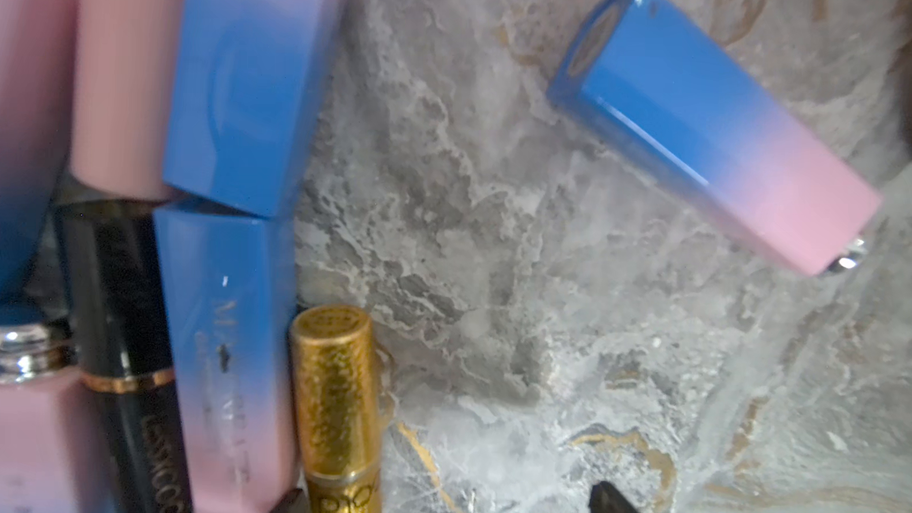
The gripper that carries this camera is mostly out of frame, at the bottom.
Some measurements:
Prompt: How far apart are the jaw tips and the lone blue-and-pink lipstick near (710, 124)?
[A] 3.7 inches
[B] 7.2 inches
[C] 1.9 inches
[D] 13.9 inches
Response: [A]

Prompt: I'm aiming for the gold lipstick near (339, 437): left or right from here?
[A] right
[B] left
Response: [B]

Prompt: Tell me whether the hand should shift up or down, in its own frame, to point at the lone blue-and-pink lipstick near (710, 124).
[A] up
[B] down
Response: [A]

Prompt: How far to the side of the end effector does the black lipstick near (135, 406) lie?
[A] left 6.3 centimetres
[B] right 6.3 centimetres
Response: [A]

